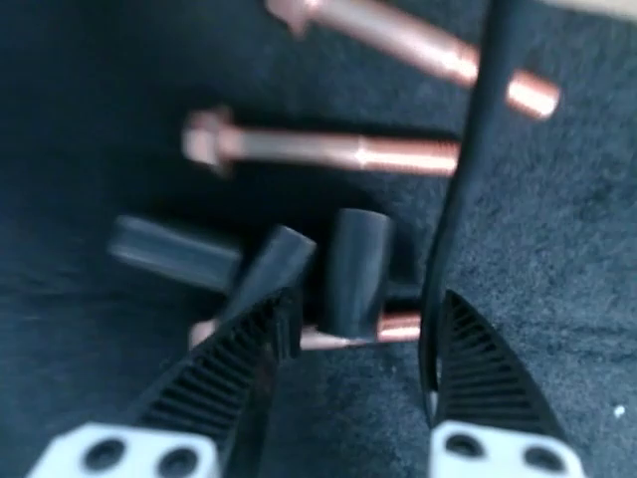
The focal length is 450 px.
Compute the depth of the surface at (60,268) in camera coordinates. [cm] That's 14.5 cm.
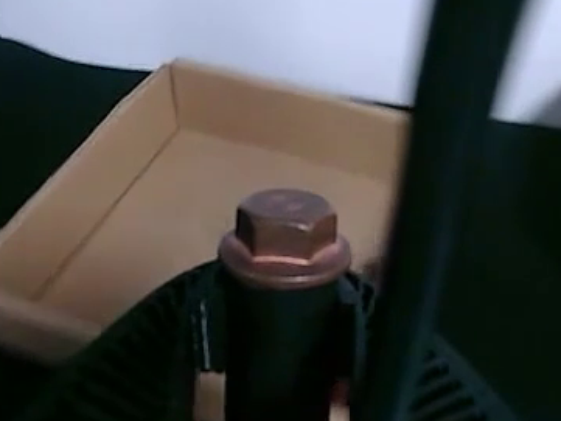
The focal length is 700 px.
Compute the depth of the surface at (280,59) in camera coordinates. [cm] That's 40.2 cm.
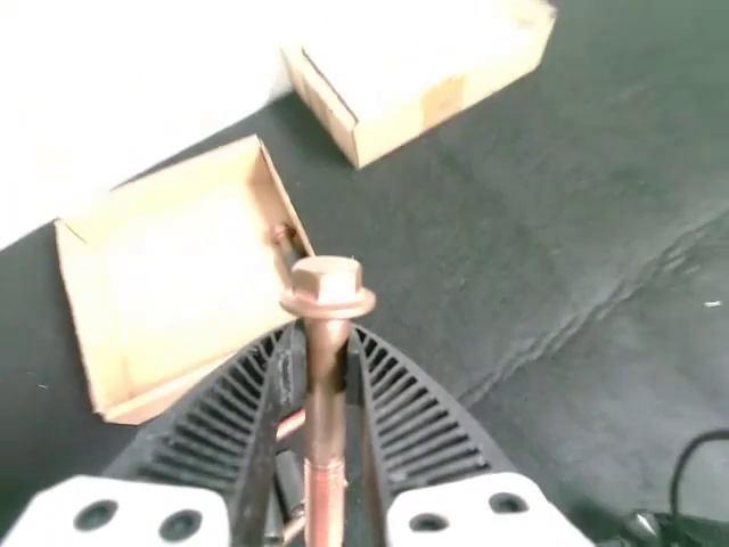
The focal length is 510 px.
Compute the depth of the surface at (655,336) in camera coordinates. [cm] That's 33.4 cm.
